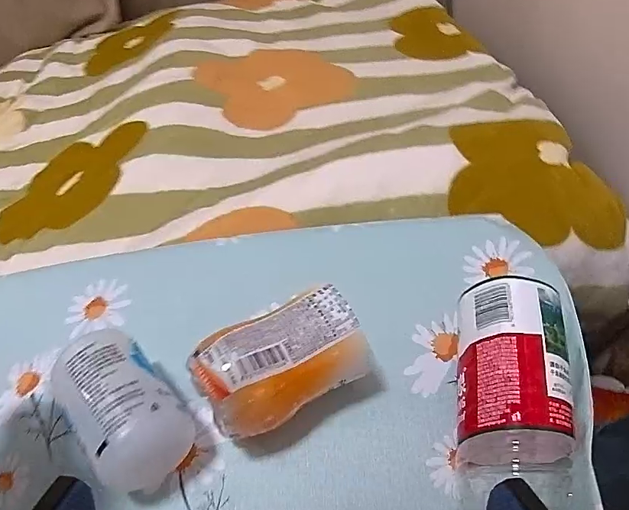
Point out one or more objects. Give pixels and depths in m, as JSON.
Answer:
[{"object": "white cup", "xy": [124, 419], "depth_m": 0.203}, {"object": "orange cup", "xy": [285, 364], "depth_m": 0.225}, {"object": "red-labelled cup", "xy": [514, 371], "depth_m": 0.210}, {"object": "flower-patterned bedspread", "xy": [246, 134], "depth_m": 0.752}]

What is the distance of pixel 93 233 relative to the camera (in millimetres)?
607

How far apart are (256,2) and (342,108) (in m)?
0.627

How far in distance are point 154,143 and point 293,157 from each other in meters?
0.225

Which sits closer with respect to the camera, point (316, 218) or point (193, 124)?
point (316, 218)

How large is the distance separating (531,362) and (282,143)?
0.583 metres

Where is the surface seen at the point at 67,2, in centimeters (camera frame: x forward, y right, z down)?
(112.4, -70.3, -80.3)

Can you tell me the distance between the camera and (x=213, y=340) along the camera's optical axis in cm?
23.6

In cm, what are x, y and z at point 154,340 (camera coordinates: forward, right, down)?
(29.9, -10.8, 5.5)

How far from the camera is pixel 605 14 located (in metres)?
0.665

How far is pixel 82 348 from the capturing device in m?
0.232

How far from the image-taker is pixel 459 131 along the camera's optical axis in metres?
0.571

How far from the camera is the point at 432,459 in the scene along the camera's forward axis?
0.240 m

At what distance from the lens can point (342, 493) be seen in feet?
0.755

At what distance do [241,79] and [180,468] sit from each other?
0.769 meters

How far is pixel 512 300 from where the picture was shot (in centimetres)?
23.7

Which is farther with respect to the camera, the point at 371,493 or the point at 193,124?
the point at 193,124

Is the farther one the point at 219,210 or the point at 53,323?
the point at 219,210
